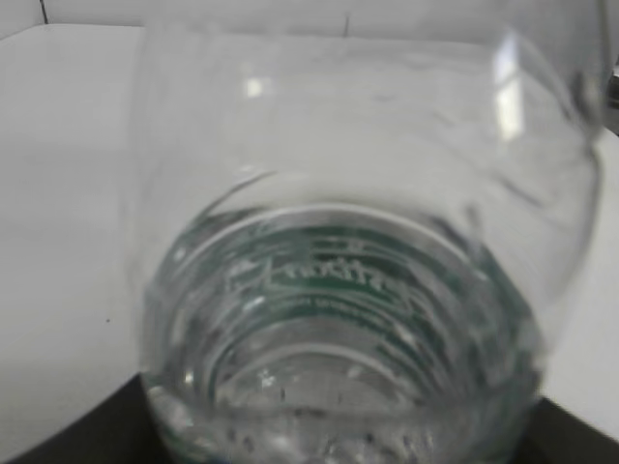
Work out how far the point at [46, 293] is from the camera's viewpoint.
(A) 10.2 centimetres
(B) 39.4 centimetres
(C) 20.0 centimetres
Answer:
C
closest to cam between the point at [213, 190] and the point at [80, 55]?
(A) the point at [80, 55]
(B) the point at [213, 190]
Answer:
B
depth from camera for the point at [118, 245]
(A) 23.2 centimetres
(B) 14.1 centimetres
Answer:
A
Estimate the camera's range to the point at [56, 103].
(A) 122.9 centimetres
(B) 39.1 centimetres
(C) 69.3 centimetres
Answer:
B
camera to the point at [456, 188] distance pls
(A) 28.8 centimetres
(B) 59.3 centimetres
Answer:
A
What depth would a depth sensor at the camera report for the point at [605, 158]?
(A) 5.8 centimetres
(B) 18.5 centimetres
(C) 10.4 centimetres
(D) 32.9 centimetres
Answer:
D
